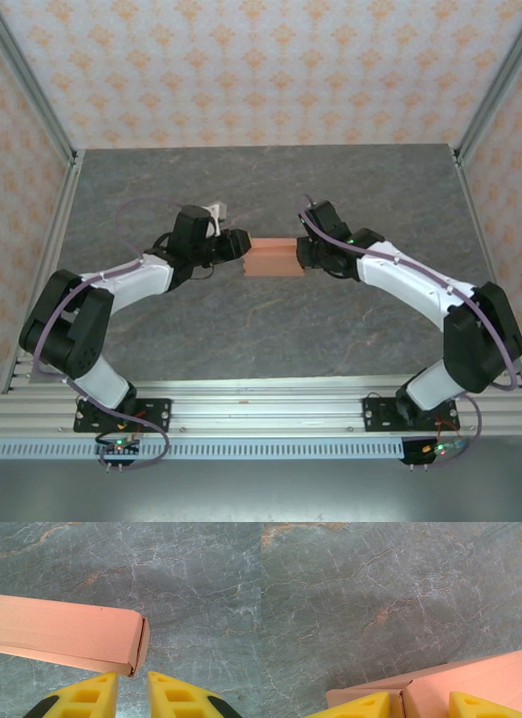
Input: Give the lateral move that would center the gripper on the box at x=480, y=680.
Output: 0.037 m to the right.
Input: What's the camera depth reading for the box at x=480, y=680?
Output: Roughly 0.119 m.
